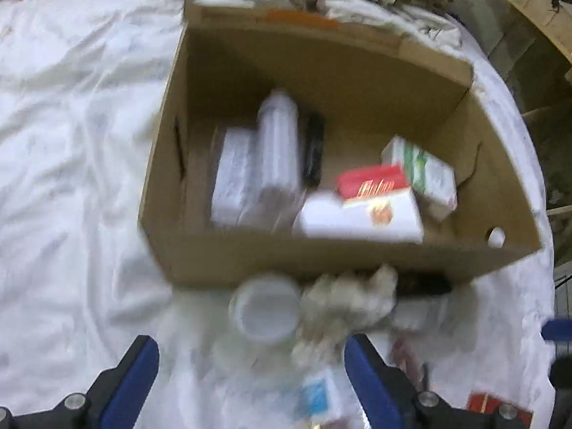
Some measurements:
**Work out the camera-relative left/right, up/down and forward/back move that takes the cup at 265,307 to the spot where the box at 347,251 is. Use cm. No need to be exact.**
Right by 4 cm, up by 3 cm, back by 2 cm.

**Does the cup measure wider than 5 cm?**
No.

